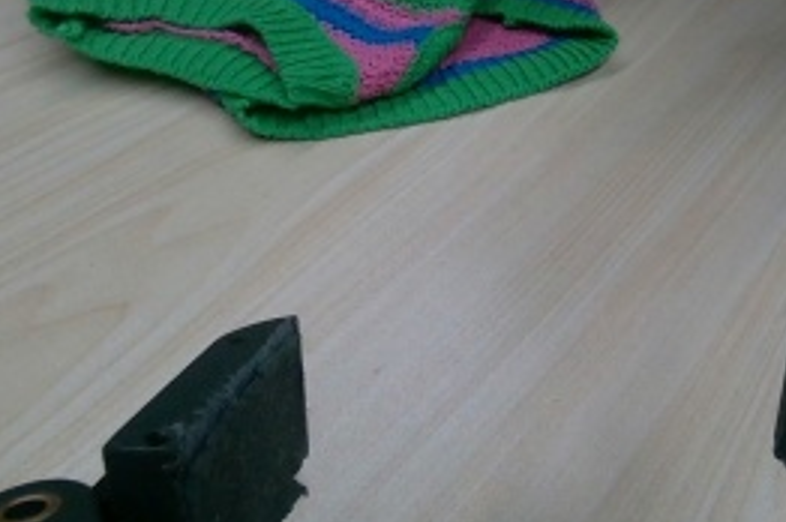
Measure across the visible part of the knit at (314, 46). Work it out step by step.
Physical size ~ 19.1 cm
Opposite edges: (73, 46), (613, 46)
Size in pixels = 613 - 73 = 540 px
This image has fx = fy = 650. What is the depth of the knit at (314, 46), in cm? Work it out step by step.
Distance = focal length * physical size / size in pixels = 650 * 19.1 / 540 = 23.0 cm
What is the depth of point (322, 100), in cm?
21.2
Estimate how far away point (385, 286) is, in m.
0.183
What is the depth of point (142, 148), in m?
0.210
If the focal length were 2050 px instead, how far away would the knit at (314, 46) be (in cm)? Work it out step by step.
Distance = focal length * physical size / size in pixels = 2050 * 19.1 / 540 = 72.5 cm
